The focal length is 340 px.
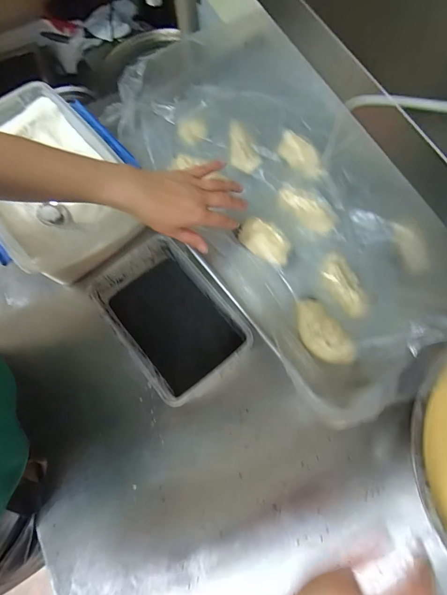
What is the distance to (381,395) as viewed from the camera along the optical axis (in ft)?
1.31

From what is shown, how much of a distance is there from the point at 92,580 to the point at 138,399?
0.711 feet

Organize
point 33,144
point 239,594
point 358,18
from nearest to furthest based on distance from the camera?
point 33,144 → point 239,594 → point 358,18

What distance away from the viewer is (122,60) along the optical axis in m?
1.45

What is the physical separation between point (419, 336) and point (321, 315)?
0.408 feet

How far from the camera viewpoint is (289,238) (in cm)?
52.2

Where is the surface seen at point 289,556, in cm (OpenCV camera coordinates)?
(8.0, 31.5, 41.3)

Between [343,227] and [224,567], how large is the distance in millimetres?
477

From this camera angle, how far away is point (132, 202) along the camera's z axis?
0.39m

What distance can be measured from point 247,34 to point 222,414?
70.1 centimetres

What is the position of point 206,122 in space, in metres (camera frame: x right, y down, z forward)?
(-0.028, -0.298, 0.578)

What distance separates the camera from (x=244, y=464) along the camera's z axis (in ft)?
1.46

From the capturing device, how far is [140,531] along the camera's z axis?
431mm

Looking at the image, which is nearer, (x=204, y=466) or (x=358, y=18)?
(x=204, y=466)

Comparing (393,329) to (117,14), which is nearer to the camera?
(393,329)

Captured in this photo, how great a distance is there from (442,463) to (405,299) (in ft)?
0.65

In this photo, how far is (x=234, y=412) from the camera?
1.556 feet

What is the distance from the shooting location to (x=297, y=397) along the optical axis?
0.49m

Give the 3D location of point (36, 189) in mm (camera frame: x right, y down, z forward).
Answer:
(-204, -118, 372)

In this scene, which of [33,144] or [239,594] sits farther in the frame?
[239,594]

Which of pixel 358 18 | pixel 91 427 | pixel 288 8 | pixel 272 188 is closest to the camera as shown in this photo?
pixel 288 8

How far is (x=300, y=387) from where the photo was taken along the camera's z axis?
42.3 centimetres

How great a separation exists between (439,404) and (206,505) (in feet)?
1.03
